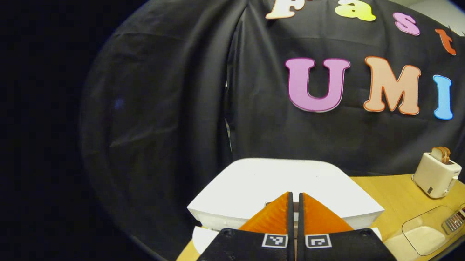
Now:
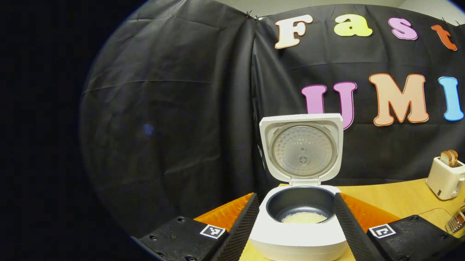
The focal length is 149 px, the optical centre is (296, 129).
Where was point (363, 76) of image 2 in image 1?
[358, 56]
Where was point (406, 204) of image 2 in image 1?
[396, 200]
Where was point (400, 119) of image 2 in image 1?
[391, 108]
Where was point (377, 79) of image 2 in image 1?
[373, 61]
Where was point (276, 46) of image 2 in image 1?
[268, 16]
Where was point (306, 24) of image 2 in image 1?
[306, 1]
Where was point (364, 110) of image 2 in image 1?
[354, 92]
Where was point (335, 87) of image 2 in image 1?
[326, 62]
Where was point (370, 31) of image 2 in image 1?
[373, 17]
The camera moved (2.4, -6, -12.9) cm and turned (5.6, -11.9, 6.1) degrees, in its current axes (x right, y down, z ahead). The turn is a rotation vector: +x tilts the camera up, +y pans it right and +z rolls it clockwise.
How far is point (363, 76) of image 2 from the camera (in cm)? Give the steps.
Match in image 1: (358, 56)
Lens distortion: too large to triangulate
Depth: about 72.0 cm
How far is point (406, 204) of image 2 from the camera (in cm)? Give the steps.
Match in image 1: (396, 200)
Lens distortion: too large to triangulate
Depth: about 42.0 cm
